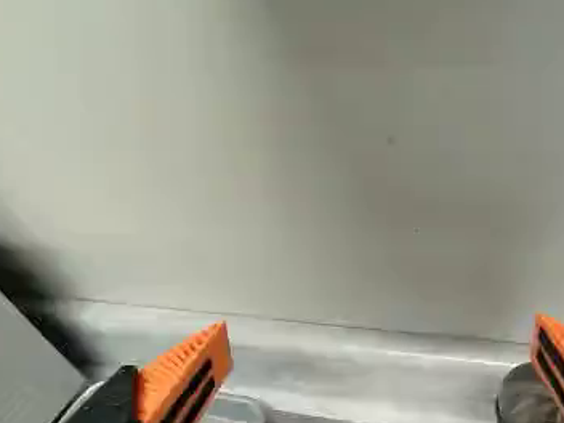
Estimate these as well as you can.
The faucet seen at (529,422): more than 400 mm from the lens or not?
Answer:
no
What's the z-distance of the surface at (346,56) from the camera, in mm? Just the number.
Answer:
238
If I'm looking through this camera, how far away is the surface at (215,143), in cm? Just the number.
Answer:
31.6
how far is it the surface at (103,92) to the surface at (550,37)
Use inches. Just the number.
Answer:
12.0
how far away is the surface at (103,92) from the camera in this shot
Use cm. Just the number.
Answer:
33.0
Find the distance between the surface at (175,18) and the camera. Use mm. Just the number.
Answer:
271
